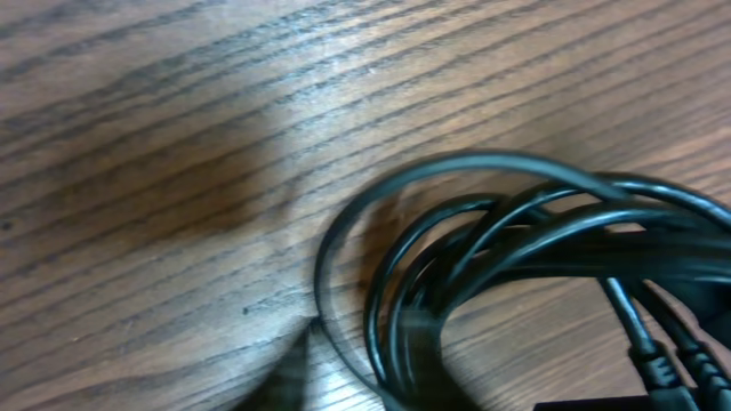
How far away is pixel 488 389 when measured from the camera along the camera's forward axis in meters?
0.172

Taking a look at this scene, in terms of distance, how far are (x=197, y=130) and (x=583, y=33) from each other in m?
0.149

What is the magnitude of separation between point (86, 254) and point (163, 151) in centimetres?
3.7

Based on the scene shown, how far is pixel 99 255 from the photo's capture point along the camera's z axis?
10.6cm

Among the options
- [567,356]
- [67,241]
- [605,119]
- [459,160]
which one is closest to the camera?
[67,241]

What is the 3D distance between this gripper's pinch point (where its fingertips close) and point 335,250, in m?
0.041

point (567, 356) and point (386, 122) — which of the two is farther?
point (567, 356)

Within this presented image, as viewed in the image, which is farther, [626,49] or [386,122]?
[626,49]

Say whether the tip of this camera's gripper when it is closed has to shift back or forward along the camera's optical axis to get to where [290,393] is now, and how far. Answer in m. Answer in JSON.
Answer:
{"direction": "back", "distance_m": 0.034}

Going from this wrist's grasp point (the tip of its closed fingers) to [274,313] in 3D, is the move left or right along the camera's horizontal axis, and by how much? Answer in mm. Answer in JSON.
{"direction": "left", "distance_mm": 31}

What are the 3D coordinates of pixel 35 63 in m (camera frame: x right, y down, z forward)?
(-0.083, -0.036, 0.093)

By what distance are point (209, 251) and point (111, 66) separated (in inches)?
2.28

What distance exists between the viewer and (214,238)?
0.116 metres

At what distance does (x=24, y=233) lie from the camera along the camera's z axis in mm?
99

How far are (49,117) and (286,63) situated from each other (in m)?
0.064

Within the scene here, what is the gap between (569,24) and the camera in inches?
5.66

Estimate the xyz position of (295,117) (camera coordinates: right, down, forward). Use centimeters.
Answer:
(-2.2, -2.8, 11.7)

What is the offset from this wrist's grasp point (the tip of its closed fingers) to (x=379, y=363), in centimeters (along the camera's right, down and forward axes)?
(0.6, 2.3, 3.9)

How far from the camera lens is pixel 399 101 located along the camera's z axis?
0.416 feet

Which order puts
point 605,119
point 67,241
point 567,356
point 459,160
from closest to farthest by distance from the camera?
point 67,241, point 459,160, point 605,119, point 567,356

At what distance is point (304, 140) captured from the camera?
119mm

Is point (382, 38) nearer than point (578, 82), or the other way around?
point (382, 38)

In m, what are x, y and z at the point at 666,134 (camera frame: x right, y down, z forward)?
(0.143, -0.035, 0.175)

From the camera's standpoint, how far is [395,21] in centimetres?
12.1

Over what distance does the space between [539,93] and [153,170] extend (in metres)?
0.140

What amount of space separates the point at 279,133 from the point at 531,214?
83 mm

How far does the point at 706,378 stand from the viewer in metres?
0.098
